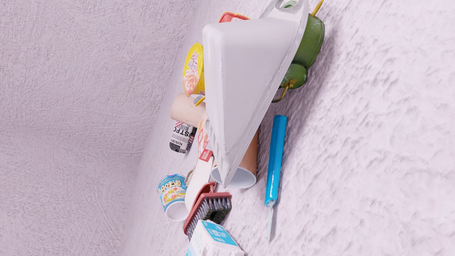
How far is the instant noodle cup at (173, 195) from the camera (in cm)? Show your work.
Endpoints: (172, 174), (175, 221)
Real size ≈ 13.0 cm
Size in pixels = √((175 - 172)² + (221 - 174)²) = 47 px
Focal length ≈ 330 px
Depth = focal length · real size / size in pixels = 330 · 13.0 / 47 = 91.3 cm
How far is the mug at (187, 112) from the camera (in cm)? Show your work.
Endpoints: (172, 103), (202, 117)
Real size ≈ 9.6 cm
Size in pixels = √((202 - 172)² + (117 - 103)²) = 33 px
Depth = focal length · real size / size in pixels = 330 · 9.6 / 33 = 96.0 cm
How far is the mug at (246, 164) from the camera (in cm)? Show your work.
Endpoints: (258, 128), (214, 180)
Real size ≈ 12.1 cm
Size in pixels = √((258 - 214)² + (180 - 128)²) = 68 px
Depth = focal length · real size / size in pixels = 330 · 12.1 / 68 = 58.7 cm
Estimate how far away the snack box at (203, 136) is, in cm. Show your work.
Endpoints: (204, 113), (208, 161)
Real size ≈ 11.6 cm
Size in pixels = √((208 - 204)² + (161 - 113)²) = 48 px
Depth = focal length · real size / size in pixels = 330 · 11.6 / 48 = 79.8 cm
